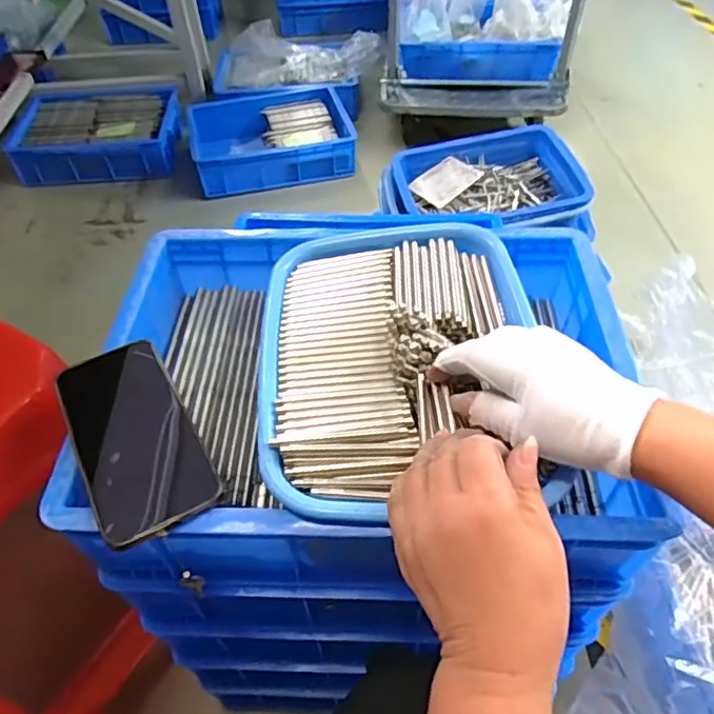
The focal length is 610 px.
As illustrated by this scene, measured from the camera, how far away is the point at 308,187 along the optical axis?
4.991ft

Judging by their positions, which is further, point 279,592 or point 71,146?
point 71,146

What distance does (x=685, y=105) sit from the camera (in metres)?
1.63

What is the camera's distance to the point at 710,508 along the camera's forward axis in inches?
12.53

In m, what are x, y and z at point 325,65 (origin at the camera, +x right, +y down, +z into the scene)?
(-0.086, -0.805, 1.672)

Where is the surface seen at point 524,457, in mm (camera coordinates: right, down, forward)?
(94, 56, 340)

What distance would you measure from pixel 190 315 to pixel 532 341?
13.05 inches

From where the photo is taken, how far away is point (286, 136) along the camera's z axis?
1.55 metres

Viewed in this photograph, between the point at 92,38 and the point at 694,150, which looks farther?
the point at 92,38

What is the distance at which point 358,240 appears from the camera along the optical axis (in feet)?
1.79

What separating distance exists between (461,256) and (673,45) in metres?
1.77

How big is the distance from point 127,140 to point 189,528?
1395mm

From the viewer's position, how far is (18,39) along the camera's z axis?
6.341 feet

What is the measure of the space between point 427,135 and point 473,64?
0.707 ft

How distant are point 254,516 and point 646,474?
9.10 inches

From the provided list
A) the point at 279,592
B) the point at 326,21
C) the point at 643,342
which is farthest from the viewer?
the point at 326,21

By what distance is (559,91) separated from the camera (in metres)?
1.43

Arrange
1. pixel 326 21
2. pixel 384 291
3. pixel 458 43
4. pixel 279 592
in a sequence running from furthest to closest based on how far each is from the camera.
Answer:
1. pixel 326 21
2. pixel 458 43
3. pixel 384 291
4. pixel 279 592

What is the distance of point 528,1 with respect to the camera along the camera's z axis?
1407 millimetres

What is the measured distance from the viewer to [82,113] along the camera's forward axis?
5.344 ft

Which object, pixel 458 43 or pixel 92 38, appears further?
pixel 92 38

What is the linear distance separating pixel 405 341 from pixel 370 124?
1.38 meters

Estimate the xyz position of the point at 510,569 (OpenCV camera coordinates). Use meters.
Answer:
(0.075, 0.104, 0.295)
